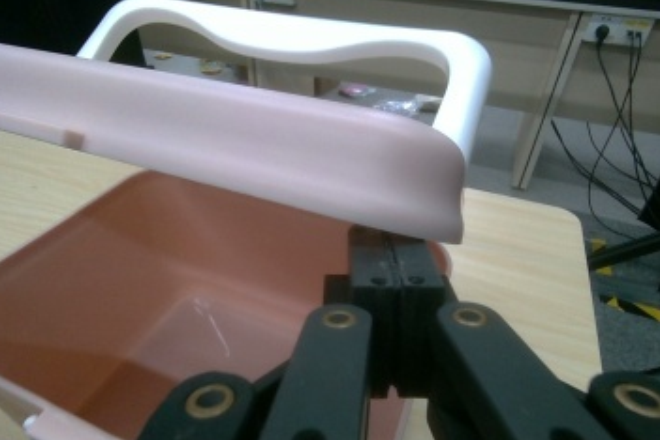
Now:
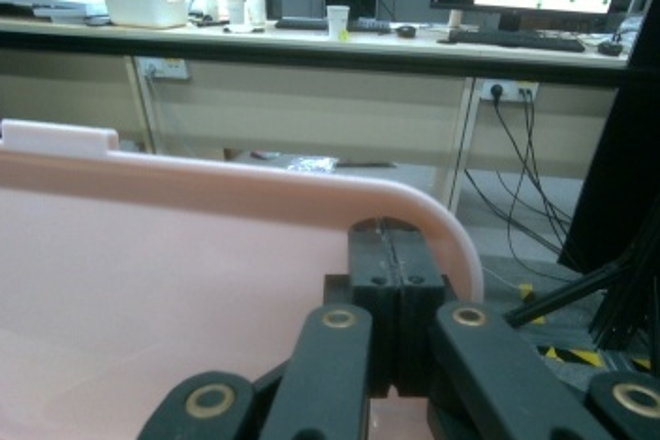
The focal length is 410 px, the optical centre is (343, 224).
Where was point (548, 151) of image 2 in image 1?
[646, 103]
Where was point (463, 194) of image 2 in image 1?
[545, 146]
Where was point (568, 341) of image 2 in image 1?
[634, 294]
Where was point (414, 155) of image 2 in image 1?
[502, 97]
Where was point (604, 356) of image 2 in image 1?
out of view
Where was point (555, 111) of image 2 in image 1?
out of view
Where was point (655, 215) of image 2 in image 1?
out of view
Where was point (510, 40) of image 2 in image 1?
out of view
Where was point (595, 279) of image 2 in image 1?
out of view
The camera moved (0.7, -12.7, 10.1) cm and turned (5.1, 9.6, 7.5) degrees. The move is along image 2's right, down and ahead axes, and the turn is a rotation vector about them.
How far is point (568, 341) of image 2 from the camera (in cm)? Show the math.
In image 1: (634, 294)
Lens distortion: small
Corrected for the turn = (634, 294) rotated by (-5.1, -9.6, -7.5) degrees = (552, 292)
Shift in y = 292 − 341 = -49 px
Pixels from centre = 292 − 224 = 68 px
Depth = (focal length × move down − pixels from centre × move ahead) ÷ shift = (410 × (-12.7) − 68 × 10.1) ÷ (-49) = (-5207 − 686.8) ÷ (-49) = -5893.8 ÷ (-49) = 120.3 cm
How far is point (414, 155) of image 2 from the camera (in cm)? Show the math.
In image 1: (502, 97)
Lens distortion: small
Corrected for the turn = (502, 97) rotated by (-5.1, -9.6, -7.5) degrees = (410, 127)
Shift in y = 127 − 155 = -28 px
Pixels from centre = 127 − 224 = -97 px
Depth = (focal length × move down − pixels from centre × move ahead) ÷ shift = (410 × (-12.7) − (-97) × 10.1) ÷ (-28) = (-5207 − (-979.7)) ÷ (-28) = -4227.3 ÷ (-28) = 151.0 cm
